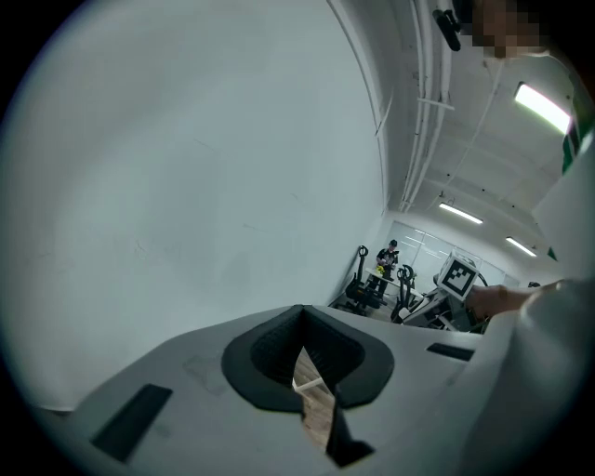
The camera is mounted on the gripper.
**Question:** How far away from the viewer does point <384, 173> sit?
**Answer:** 5.6 feet, roughly.

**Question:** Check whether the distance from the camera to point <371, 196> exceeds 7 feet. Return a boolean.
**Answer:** False

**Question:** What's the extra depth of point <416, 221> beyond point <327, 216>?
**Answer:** by 8.7 feet

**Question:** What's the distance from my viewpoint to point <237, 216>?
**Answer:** Roughly 1.2 feet from the viewpoint.

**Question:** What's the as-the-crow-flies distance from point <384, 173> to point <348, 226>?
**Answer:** That's roughly 4.0 feet.

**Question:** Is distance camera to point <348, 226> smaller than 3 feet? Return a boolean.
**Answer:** False

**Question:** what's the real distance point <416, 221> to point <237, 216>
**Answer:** They're about 15.8 feet apart.

